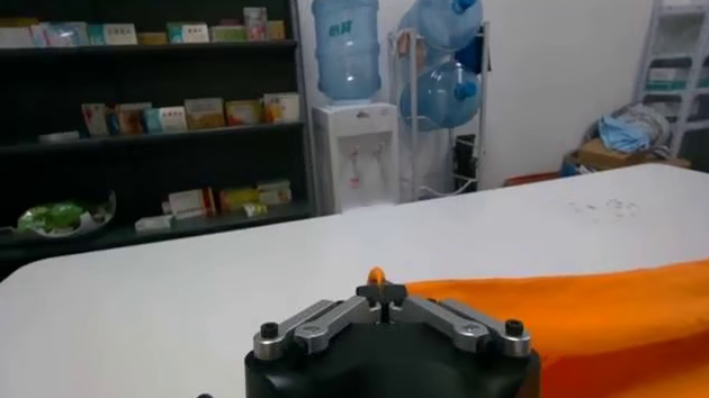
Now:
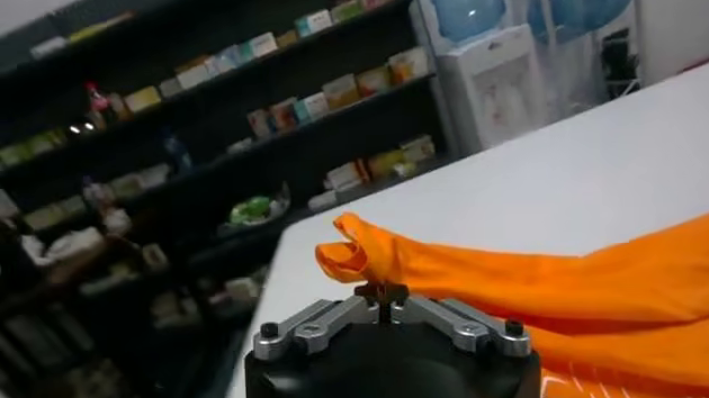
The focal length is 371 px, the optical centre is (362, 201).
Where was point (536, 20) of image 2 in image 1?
[405, 104]
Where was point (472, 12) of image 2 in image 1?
[350, 78]
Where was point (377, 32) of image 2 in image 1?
[259, 65]
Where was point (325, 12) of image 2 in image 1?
[204, 27]
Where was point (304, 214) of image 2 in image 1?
[129, 235]
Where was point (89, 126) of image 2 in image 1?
out of view
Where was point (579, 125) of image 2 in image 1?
[389, 217]
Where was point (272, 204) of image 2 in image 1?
[84, 215]
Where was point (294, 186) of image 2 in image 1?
[122, 200]
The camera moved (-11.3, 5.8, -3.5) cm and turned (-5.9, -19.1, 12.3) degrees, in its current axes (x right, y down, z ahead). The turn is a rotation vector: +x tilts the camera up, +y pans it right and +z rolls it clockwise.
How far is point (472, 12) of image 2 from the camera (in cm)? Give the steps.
Same point in image 1: (350, 78)
Lens distortion: small
Without the rotation = (350, 78) rotated by (5.9, 19.1, -12.3) degrees = (445, 21)
Disparity in x = 445 - 472 = -27 px
Pixels from centre = 445 - 362 = 83 px
Depth = (focal length * move right - pixels from centre * move ahead) / disparity = (371 * (-11.3) - 83 * (-3.5)) / (-27) = (-4192.3 - (-290.5)) / (-27) = -3901.8 / (-27) = 144.5 cm
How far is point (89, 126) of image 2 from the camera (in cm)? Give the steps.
Same point in image 1: out of view, so can't triangulate
Depth by eye ≈ 158.6 cm
